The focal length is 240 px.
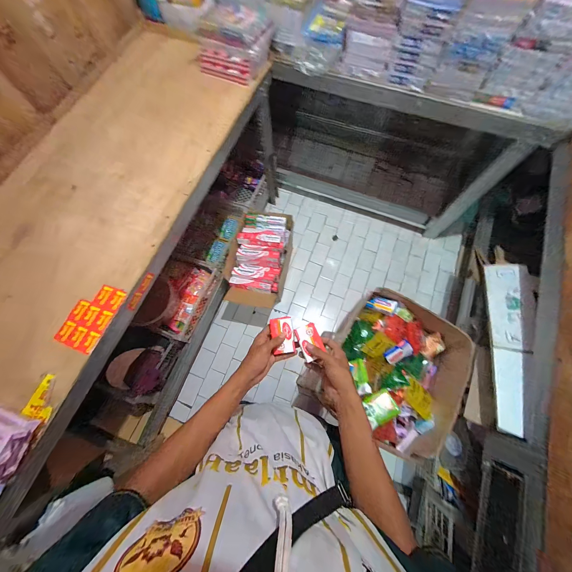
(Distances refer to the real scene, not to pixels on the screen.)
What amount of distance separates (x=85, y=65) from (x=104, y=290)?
90.5cm

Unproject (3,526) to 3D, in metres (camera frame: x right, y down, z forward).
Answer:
(-0.643, 0.549, 0.553)

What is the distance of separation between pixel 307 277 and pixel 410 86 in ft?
3.20

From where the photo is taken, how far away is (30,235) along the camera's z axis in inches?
28.63

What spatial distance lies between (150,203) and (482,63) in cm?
117.8

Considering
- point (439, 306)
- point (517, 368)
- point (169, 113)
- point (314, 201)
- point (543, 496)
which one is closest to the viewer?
point (543, 496)

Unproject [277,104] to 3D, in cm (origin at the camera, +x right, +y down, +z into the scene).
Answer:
(-5.2, -110.3, 147.4)

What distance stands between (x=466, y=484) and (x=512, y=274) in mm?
754

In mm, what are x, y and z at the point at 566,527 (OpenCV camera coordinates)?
(569, 490, 491)

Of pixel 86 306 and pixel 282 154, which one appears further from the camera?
pixel 282 154

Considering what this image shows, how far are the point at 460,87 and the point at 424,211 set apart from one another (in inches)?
31.75

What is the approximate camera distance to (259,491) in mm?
295

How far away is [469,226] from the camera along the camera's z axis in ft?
4.99

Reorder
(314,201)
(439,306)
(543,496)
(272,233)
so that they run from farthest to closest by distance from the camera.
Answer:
(314,201) > (439,306) > (272,233) > (543,496)

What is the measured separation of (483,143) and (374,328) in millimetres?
1293

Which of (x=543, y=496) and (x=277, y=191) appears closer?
(x=543, y=496)

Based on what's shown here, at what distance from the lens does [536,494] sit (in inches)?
22.01

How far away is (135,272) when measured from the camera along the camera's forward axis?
69.1 centimetres

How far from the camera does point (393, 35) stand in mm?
816

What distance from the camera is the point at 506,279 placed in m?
0.89

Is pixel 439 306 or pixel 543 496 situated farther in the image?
pixel 439 306

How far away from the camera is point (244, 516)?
251 mm

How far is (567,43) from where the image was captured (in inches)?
26.08
